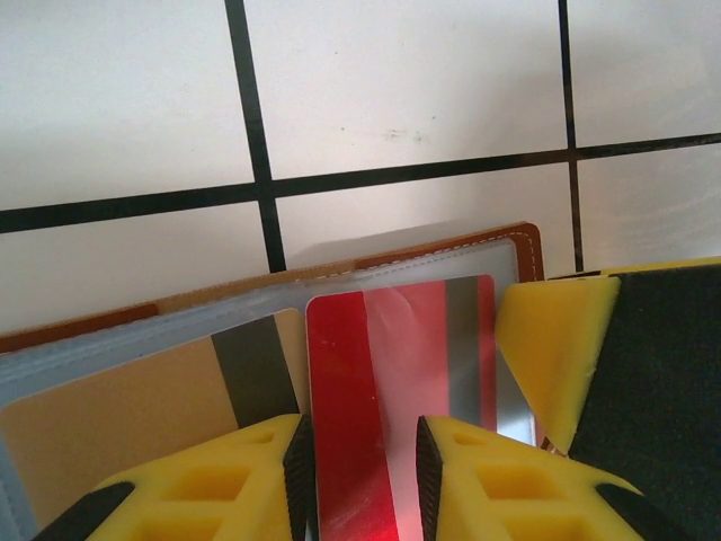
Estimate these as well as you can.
Question: Is the spot at pixel x=471, y=85 more distant from the camera than 300 mm? Reply YES or NO.
Answer: NO

Question: Not the pixel distance, the real one: how far is the spot at pixel x=536, y=263 from the spot at pixel x=41, y=91?
Answer: 127 mm

Question: Compute the norm of the vector from the spot at pixel x=99, y=70 to the spot at pixel x=625, y=435.
Answer: 117 mm

Question: Which is the more faraway one, the spot at pixel x=99, y=70 or the spot at pixel x=536, y=263?
Answer: the spot at pixel x=536, y=263

Question: Identify the one closer to the camera: the spot at pixel x=457, y=310 or the spot at pixel x=625, y=435.
Answer: the spot at pixel x=625, y=435

Question: Distance of the spot at pixel x=41, y=91 from the lens?
Answer: 80 mm

Question: the spot at pixel x=225, y=306 further than 50 mm from cam
Reply YES or NO.
Answer: YES

